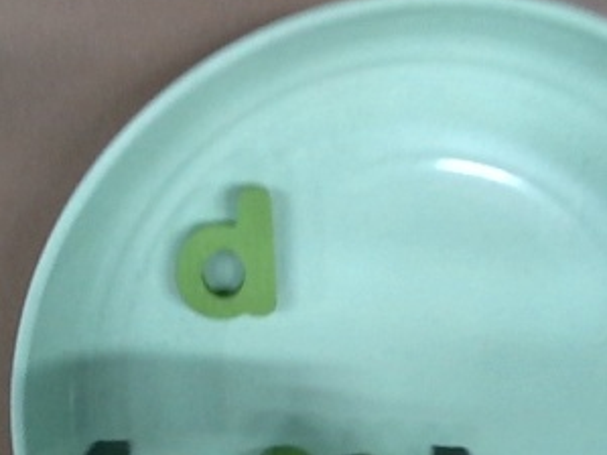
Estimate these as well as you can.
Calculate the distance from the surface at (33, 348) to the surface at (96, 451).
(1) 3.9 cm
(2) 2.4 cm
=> 1
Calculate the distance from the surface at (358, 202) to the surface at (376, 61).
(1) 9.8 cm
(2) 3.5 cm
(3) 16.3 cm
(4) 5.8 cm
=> 2
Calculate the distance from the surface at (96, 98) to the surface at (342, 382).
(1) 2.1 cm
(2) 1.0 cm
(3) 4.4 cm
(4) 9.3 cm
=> 4
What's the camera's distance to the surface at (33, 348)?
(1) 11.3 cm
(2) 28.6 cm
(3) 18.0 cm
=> 3
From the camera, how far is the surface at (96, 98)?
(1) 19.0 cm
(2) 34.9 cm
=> 1
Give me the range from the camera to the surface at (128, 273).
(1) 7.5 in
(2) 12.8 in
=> 1
